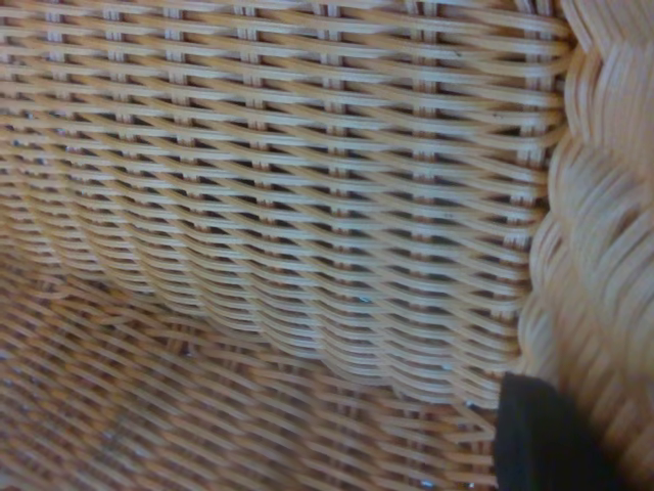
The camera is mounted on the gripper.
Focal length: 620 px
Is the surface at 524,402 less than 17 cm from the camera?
yes
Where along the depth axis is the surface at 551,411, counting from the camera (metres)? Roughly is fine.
0.10 m
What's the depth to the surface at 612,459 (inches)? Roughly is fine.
3 in
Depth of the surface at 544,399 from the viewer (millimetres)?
108 mm
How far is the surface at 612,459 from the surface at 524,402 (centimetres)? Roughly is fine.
2 cm
